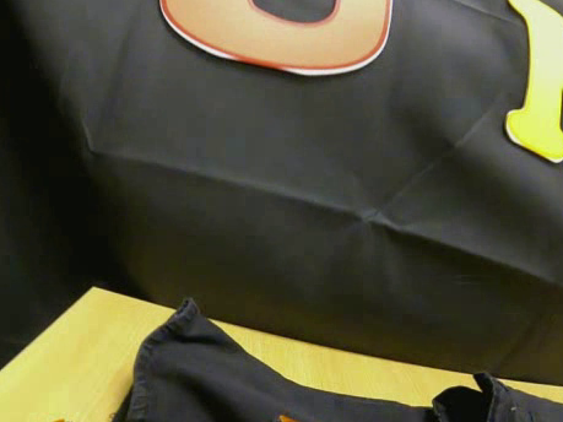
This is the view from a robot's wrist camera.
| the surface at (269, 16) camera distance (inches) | 16.3 |
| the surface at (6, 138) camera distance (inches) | 15.0 |
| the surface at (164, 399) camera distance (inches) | 9.6 |
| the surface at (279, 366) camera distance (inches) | 16.0 |
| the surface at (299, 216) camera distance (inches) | 17.2 |
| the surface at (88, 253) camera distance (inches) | 17.3 |
